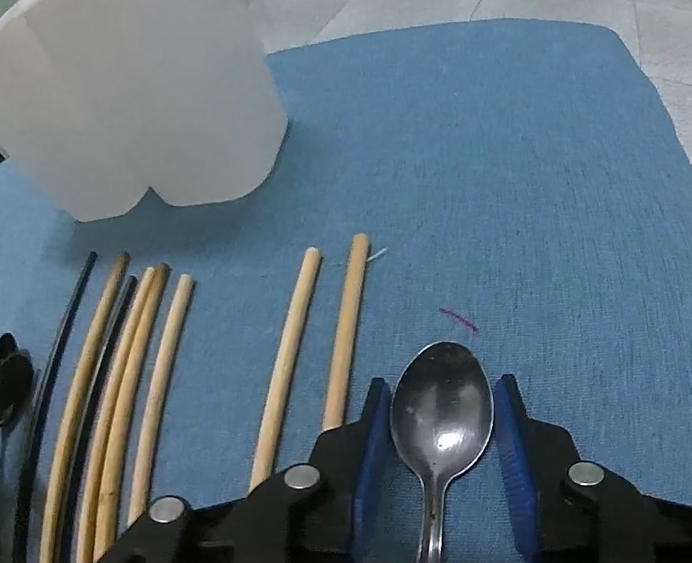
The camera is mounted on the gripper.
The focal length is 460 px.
Input: How far does the camera sit from pixel (151, 376)?
Output: 162 millimeters
Input: How far does the camera sit from pixel (81, 486)?
Output: 147 millimeters
Input: How far does the camera sit from pixel (92, 439)?
Output: 156 millimeters
